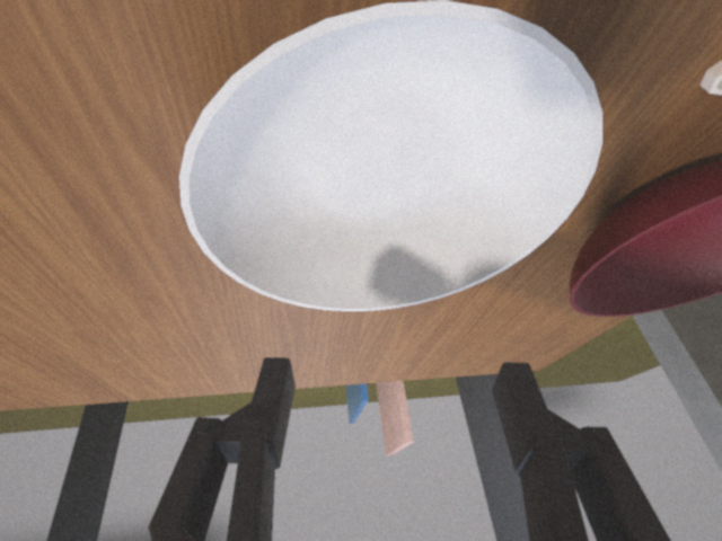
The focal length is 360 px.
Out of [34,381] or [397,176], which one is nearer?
[397,176]

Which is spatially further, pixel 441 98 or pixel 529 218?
pixel 529 218

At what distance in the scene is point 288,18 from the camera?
12.5cm

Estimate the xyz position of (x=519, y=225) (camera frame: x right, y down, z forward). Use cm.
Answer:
(8.4, -2.4, 19.3)

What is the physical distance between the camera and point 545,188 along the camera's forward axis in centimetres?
17.2

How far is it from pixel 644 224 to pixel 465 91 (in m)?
0.12

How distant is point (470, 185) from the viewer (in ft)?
0.64

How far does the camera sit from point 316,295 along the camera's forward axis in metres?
0.22

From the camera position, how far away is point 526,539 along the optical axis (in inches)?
79.97

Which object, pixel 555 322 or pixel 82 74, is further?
pixel 555 322

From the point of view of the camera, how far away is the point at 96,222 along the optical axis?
0.20m

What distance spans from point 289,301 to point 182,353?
207 mm

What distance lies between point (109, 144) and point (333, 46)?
11.1cm

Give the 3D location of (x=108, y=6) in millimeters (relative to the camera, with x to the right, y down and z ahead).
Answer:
(-81, -85, 116)

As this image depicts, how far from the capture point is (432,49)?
124 millimetres

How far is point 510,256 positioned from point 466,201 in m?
0.04

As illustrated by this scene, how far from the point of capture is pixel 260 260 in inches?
7.66

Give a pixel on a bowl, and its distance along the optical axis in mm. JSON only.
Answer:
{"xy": [390, 156], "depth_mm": 175}
